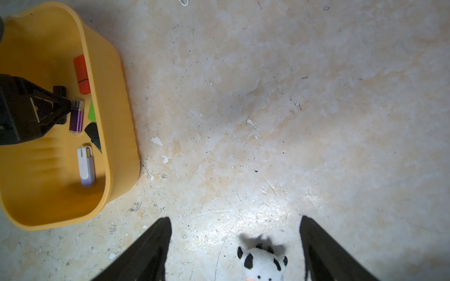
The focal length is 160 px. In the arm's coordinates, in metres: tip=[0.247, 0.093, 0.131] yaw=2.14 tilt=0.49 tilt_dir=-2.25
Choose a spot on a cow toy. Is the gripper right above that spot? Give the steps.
Cow toy: at (261, 265)
Spot straight below the gripper: (243, 178)
Error right in the picture ≈ 0.025 m
Error up in the picture ≈ -0.094 m
Picture right, in the arm's axes = (cos(yaw), sin(yaw)) = (cos(2.14), sin(2.14)) = (-0.539, 0.842)
Picture up, in the arm's axes = (-sin(yaw), cos(yaw)) = (-0.842, -0.539)
Move = error right * picture right + error up * picture up = 0.025 * (-0.539, 0.842) + (-0.094) * (-0.842, -0.539) = (0.066, 0.072) m
New position = tip + move = (0.247, 0.093) + (0.066, 0.072) = (0.313, 0.165) m
Length of the move = sqrt(0.066^2 + 0.072^2) = 0.098 m
Lined up (within 0.02 m)? 0.098 >= 0.02, so no
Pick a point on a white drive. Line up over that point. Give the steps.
White drive: at (86, 165)
Spot straight below the gripper: (243, 178)
Error right in the picture ≈ -0.241 m
Error up in the picture ≈ 0.009 m
Picture right, in the arm's axes = (cos(yaw), sin(yaw)) = (cos(2.14), sin(2.14)) = (-0.539, 0.842)
Picture up, in the arm's axes = (-sin(yaw), cos(yaw)) = (-0.842, -0.539)
Move = error right * picture right + error up * picture up = -0.241 * (-0.539, 0.842) + 0.009 * (-0.842, -0.539) = (0.122, -0.208) m
New position = tip + move = (0.247, 0.093) + (0.122, -0.208) = (0.369, -0.115) m
Length of the move = sqrt(0.122^2 + (-0.208)^2) = 0.241 m
Lined up to begin with (within 0.02 m)? 0.241 >= 0.02, so no
